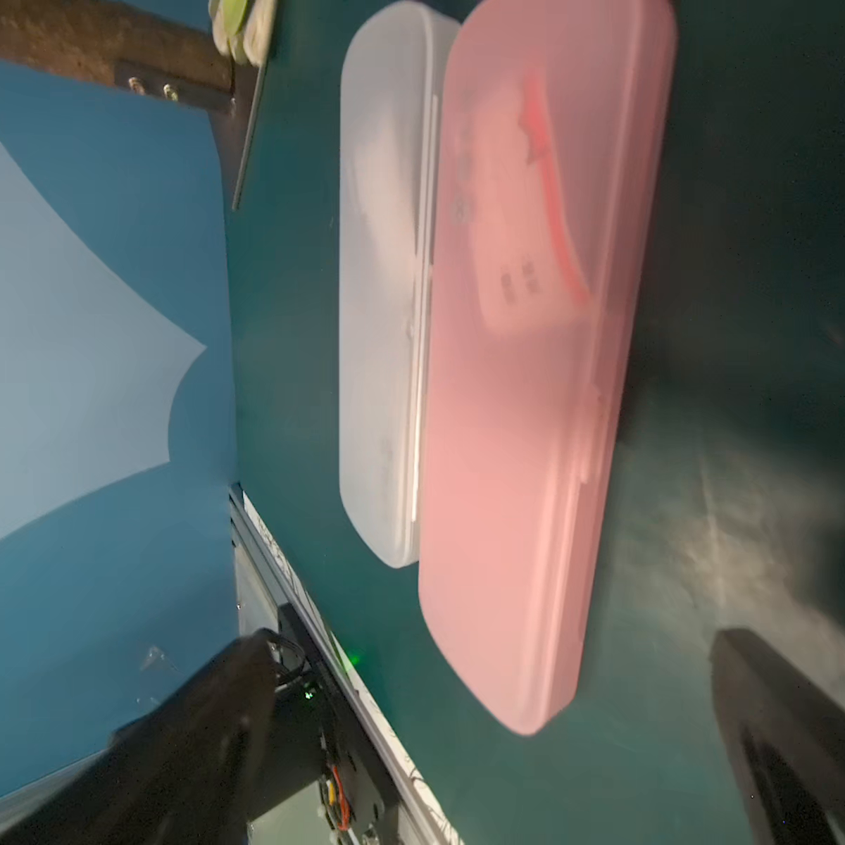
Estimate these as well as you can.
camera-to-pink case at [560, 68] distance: 120mm
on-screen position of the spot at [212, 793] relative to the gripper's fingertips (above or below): Below
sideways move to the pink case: Right 15mm
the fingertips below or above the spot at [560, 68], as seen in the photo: Below
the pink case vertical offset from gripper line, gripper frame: Up 104mm
